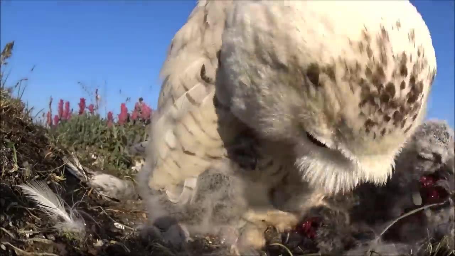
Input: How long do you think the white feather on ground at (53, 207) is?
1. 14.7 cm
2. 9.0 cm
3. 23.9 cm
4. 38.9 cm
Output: 2
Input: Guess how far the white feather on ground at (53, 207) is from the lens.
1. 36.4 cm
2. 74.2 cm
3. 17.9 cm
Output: 2
